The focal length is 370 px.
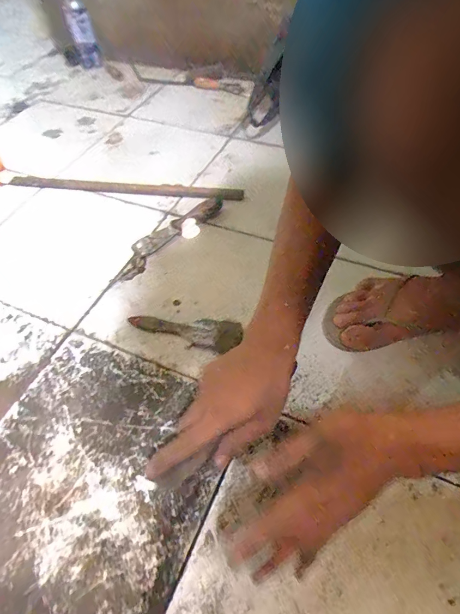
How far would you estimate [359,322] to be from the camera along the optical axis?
0.536 meters

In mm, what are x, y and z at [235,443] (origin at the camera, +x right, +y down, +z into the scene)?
(5, 134, 364)

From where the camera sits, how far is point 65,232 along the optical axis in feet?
2.733

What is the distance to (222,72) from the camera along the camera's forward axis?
1.043m

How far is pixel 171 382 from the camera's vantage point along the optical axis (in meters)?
0.518

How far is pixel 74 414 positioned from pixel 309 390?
0.317m

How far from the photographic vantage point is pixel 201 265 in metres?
0.660

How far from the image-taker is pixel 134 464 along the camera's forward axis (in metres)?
0.455

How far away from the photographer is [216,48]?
1058 millimetres

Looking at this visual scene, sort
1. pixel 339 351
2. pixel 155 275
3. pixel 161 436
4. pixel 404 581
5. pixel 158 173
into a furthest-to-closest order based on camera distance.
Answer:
pixel 158 173 > pixel 155 275 > pixel 339 351 > pixel 161 436 > pixel 404 581

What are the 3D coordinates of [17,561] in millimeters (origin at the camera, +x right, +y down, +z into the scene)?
(-229, 275, 400)

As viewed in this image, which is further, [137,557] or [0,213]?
[0,213]

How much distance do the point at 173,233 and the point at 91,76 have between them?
840mm

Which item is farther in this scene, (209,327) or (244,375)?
(209,327)

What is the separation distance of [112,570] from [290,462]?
8.84 inches

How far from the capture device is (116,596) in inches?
14.90

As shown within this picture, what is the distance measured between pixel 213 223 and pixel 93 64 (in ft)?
2.930

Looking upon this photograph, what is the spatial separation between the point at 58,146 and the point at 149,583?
98.2 cm

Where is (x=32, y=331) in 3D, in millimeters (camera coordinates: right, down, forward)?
(-309, 39, 582)

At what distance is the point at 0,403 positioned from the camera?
0.512 metres

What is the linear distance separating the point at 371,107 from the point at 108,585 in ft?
1.772

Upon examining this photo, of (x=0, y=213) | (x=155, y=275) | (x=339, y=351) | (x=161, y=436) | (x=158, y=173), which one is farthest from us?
(x=158, y=173)

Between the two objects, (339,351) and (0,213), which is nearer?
(339,351)
